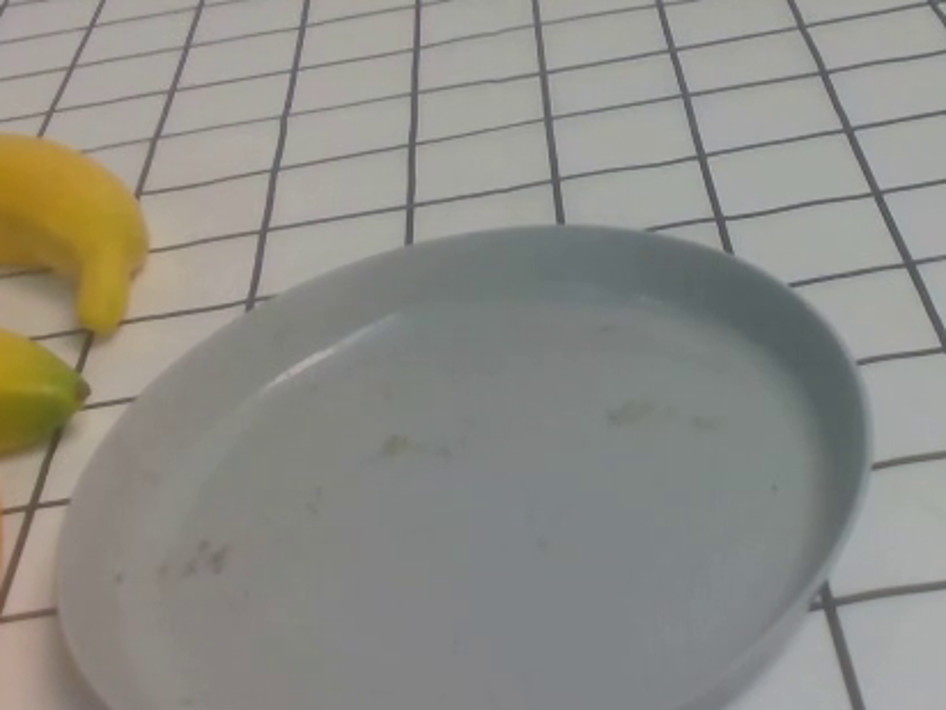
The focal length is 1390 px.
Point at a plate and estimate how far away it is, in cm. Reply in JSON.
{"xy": [478, 508], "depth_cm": 34.0}
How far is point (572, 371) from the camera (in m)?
0.375
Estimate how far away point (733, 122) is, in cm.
46.7
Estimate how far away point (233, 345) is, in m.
0.382
